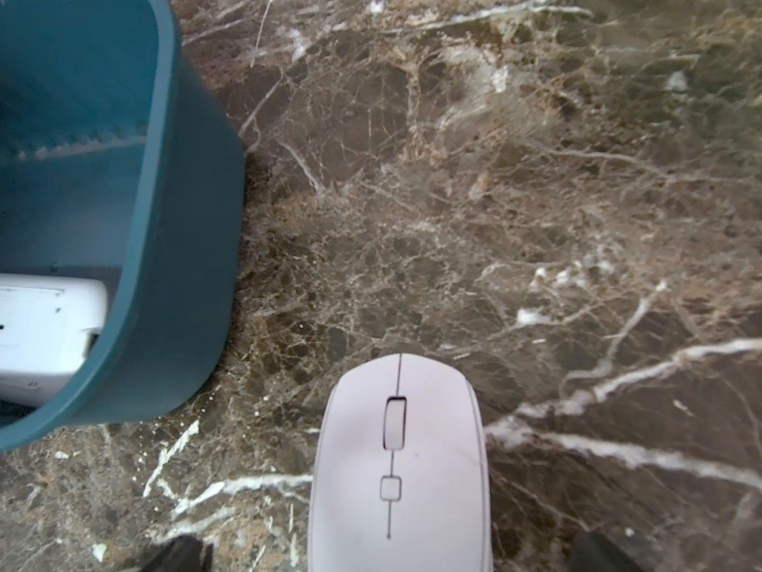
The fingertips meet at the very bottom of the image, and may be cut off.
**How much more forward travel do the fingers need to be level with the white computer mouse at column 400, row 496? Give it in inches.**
1 inch.

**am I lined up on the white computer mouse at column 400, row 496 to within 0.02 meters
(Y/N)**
Y.

